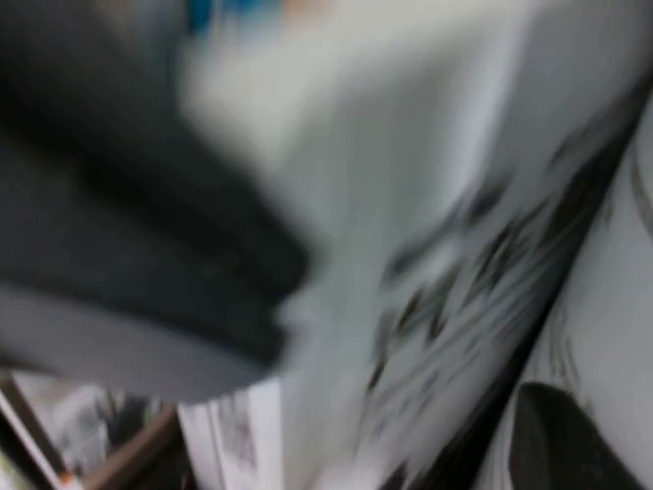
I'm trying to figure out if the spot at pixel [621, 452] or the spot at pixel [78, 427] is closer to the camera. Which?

The spot at pixel [621, 452], by the look of it.

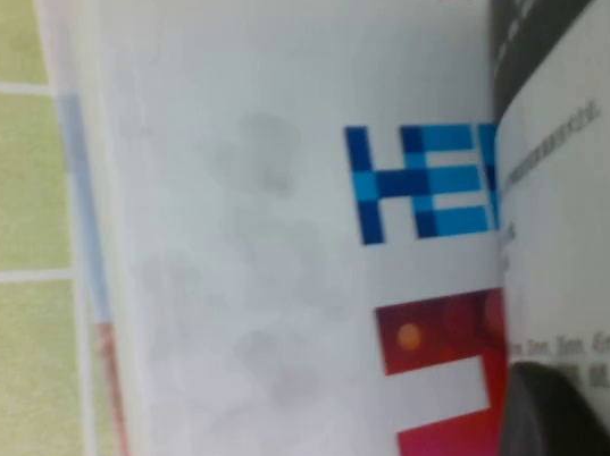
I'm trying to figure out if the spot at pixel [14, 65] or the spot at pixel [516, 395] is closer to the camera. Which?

The spot at pixel [516, 395], by the look of it.

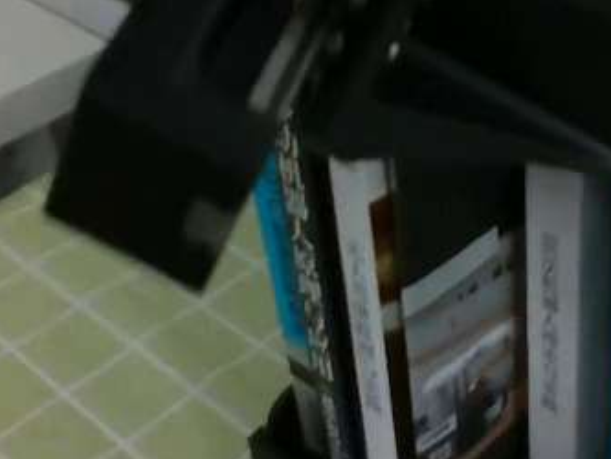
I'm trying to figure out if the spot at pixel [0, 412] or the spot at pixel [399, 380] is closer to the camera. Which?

The spot at pixel [399, 380], by the look of it.

